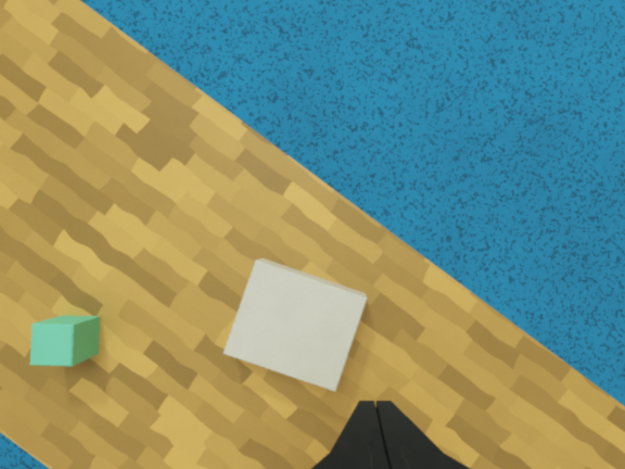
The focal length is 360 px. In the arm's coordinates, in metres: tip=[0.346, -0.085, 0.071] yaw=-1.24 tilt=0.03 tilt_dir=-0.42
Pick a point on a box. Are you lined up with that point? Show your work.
Box: at (295, 324)
Going straight down, the gripper lands at: (359, 330)
Offset right in the image ≈ -0.040 m
Offset up in the image ≈ 0.010 m
Image right, in the arm's axes = (cos(yaw), sin(yaw)) = (cos(-1.24), sin(-1.24)) = (0.325, -0.946)
Image up, in the arm's axes = (-sin(yaw), cos(yaw)) = (0.946, 0.325)
Move = offset right × image right + offset up × image up = -0.040 × (0.325, -0.946) + 0.010 × (0.946, 0.325) = (-0.004, 0.041) m
Goal = tip + move = (0.346, -0.085) + (-0.004, 0.041) = (0.342, -0.044) m
Length of the move = √((-0.004)² + 0.041²) = 0.041 m
Lined up (within 0.02 m)? 0.041 ≥ 0.02, so no
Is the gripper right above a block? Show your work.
Block: at (64, 340)
Going straight down, the gripper lands at: (359, 330)
Offset right in the image ≈ -0.174 m
Offset up in the image ≈ 0.001 m
Image right, in the arm's axes = (cos(yaw), sin(yaw)) = (cos(-1.24), sin(-1.24)) = (0.325, -0.946)
Image up, in the arm's axes = (-sin(yaw), cos(yaw)) = (0.946, 0.325)
Move = offset right × image right + offset up × image up = -0.174 × (0.325, -0.946) + 0.001 × (0.946, 0.325) = (-0.056, 0.165) m
Goal = tip + move = (0.346, -0.085) + (-0.056, 0.165) = (0.290, 0.080) m
Length of the move = √((-0.056)² + 0.165²) = 0.174 m
Lined up (within 0.02 m)? 0.174 ≥ 0.02, so no
